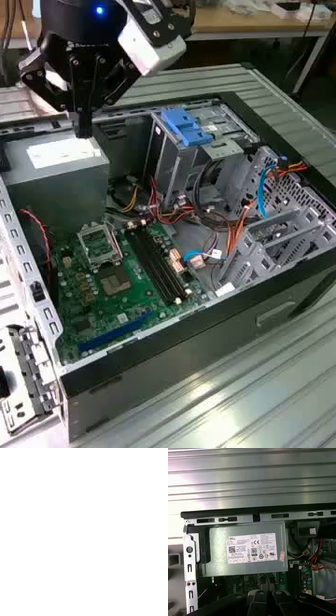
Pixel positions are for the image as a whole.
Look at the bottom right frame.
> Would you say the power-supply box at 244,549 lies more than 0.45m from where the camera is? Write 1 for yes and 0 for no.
0
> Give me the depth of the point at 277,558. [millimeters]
About 213mm.
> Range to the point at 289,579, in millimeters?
About 347mm.
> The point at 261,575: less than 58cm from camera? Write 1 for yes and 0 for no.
1
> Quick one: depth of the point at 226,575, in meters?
About 0.214m.
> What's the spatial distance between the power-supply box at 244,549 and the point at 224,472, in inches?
About 10.1in.
